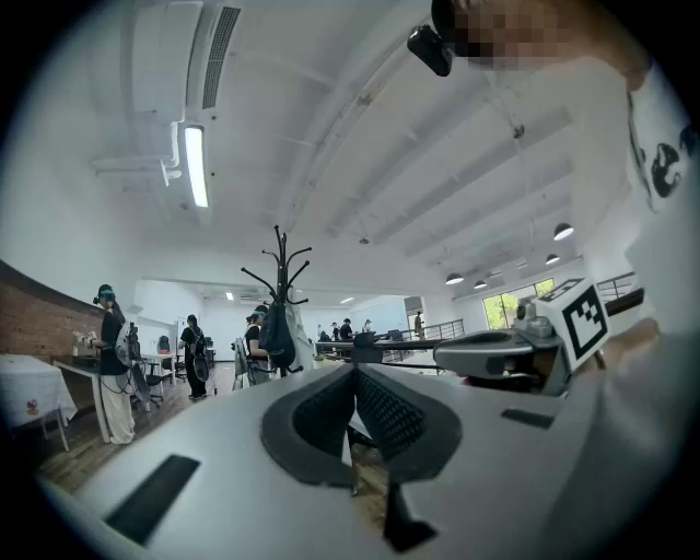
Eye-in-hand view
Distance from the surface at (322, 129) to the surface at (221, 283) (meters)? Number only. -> 3.01
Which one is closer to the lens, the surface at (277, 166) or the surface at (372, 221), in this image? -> surface at (277, 166)
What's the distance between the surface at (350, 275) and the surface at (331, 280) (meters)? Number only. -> 0.56
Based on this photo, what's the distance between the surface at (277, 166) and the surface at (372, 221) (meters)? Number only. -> 2.36
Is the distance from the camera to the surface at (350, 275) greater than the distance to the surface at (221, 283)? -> yes
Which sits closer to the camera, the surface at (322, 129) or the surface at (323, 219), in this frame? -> surface at (322, 129)
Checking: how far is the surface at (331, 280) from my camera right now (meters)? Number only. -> 3.88
